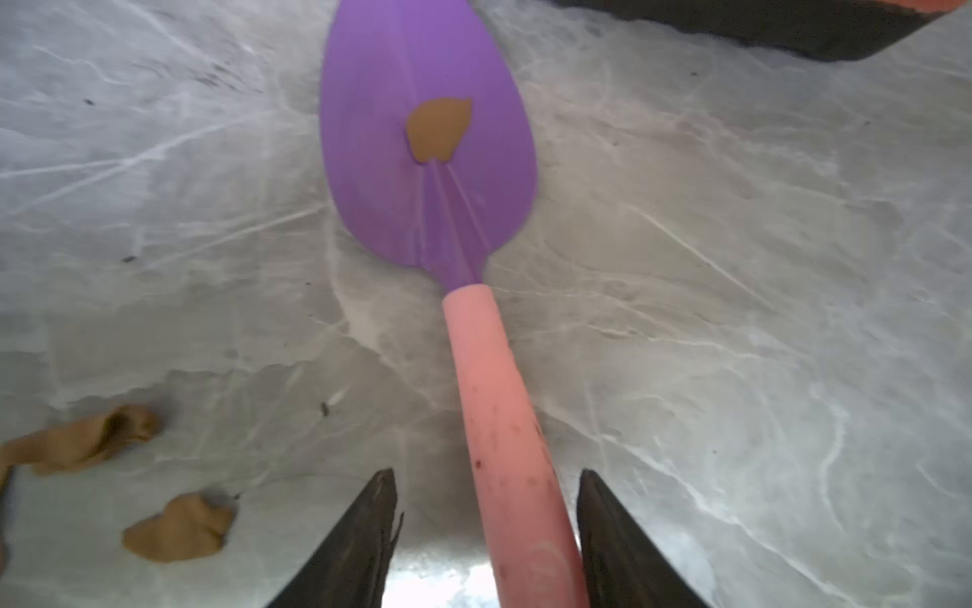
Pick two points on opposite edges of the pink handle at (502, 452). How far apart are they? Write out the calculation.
True size ≈ 2.1 cm
Opposite edges: (470, 460), (545, 442)
Size in the image = √((545 - 470)² + (460 - 442)²) = 77 px
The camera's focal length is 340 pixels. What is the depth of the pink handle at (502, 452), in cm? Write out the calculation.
Distance = focal length · true size / size in the image = 340 · 2.1 / 77 = 9.3 cm
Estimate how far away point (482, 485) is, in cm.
8.8
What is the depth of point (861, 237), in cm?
13.2
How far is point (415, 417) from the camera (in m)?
0.117
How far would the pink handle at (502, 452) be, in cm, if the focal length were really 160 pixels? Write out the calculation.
Distance = focal length · true size / size in the image = 160 · 2.1 / 77 = 4.4 cm
